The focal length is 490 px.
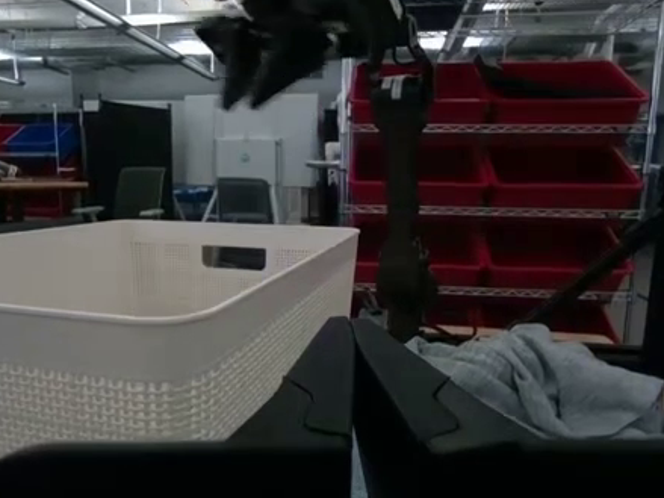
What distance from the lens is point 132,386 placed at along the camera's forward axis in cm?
18.2

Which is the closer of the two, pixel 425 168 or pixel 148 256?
pixel 148 256

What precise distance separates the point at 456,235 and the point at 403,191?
1484mm

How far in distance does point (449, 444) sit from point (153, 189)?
357.9 cm

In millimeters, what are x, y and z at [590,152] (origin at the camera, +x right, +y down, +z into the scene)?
(1058, -397, 2044)

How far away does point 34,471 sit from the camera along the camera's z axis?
3.4cm

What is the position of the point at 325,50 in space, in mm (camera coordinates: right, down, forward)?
(-6, -184, 457)

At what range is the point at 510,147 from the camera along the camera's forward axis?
2085 mm

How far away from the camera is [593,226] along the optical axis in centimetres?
206.8

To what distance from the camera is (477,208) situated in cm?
198.0

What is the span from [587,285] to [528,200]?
1.317m

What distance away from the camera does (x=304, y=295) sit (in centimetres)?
30.3

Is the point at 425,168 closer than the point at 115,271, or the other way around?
the point at 115,271

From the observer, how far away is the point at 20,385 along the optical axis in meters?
0.195

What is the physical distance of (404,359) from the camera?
0.273 ft

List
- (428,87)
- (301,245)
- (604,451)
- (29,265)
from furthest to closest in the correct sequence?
(428,87), (301,245), (29,265), (604,451)

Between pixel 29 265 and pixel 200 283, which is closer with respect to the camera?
pixel 29 265

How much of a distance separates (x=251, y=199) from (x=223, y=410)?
149.03 inches

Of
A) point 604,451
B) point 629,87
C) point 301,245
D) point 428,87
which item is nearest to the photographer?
point 604,451

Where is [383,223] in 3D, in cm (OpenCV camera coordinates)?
(22.2, -11.2, 216.4)

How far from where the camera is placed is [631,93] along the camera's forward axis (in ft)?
6.203

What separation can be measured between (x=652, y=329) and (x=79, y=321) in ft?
2.571

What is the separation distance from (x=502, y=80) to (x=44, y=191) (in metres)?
2.991
